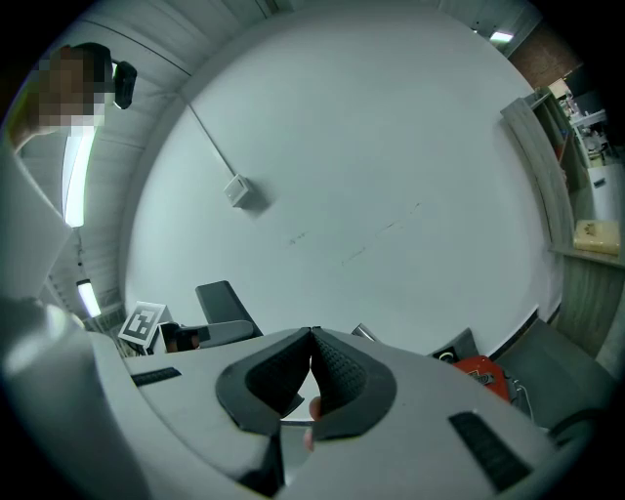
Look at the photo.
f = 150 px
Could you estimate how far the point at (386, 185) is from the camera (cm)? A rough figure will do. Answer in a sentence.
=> It's roughly 41 cm from the lens.
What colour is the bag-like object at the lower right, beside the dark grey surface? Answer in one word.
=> Red
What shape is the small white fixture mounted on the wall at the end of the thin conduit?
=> It is a box shape with squarish sides.
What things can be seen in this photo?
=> A gripper with dark jaws, a pale wall with a small box and conduit, ceiling lights, a black-and-white marker, a shelf unit, a red object and part of a person are in view.
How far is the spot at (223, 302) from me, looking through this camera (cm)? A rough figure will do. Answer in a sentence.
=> It's 22 cm away.
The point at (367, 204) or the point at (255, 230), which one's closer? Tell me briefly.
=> The point at (367, 204), by the look of it.
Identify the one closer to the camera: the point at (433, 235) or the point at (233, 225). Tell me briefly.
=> The point at (433, 235), by the look of it.
